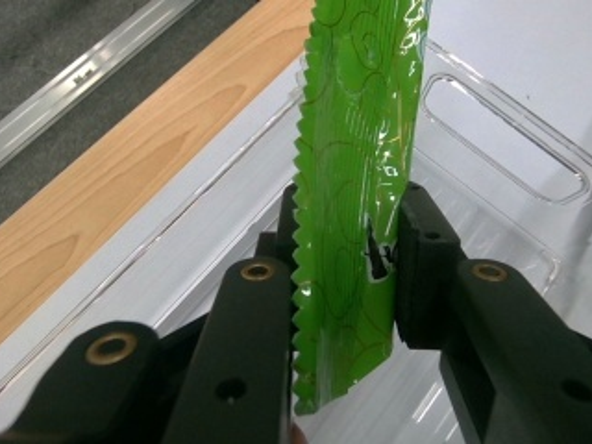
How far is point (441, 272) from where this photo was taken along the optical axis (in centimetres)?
8.1

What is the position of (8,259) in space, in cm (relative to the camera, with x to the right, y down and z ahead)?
(-16.8, 2.2, 24.6)

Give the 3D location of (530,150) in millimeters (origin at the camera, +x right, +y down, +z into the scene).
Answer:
(146, -44, 239)

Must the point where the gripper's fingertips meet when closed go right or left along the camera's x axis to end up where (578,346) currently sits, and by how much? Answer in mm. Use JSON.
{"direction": "right", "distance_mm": 24}

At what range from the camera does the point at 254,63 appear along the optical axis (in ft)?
0.91

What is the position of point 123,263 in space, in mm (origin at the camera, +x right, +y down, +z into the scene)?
(-93, 22, 223)

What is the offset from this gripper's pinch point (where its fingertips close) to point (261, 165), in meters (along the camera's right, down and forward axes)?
(-0.037, -0.035, 0.127)

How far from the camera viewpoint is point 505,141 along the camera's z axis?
0.790ft

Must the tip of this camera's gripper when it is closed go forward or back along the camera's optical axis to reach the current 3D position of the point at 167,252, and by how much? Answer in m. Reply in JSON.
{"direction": "forward", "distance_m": 0.114}

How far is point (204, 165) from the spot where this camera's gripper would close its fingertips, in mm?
151

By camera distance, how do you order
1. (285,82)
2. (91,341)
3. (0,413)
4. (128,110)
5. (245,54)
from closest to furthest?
1. (91,341)
2. (0,413)
3. (285,82)
4. (245,54)
5. (128,110)

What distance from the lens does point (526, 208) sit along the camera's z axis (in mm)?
229

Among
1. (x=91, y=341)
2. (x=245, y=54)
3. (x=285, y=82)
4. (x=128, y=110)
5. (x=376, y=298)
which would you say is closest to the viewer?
(x=91, y=341)

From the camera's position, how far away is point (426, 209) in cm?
9.1

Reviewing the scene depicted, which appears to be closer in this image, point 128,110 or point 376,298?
point 376,298

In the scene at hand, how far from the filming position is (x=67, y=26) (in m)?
1.07

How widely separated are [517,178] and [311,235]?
207 mm

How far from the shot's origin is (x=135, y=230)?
22.9 cm

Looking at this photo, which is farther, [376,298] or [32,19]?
[32,19]

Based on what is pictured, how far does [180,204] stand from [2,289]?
0.371 ft

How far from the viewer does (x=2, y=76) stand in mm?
1027

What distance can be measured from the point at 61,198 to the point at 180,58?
2.922 ft

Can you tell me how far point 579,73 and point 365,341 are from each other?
0.27m

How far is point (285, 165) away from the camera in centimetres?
23.8

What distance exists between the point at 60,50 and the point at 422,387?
118.7cm

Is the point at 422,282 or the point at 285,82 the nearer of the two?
the point at 422,282

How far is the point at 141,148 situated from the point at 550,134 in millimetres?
261
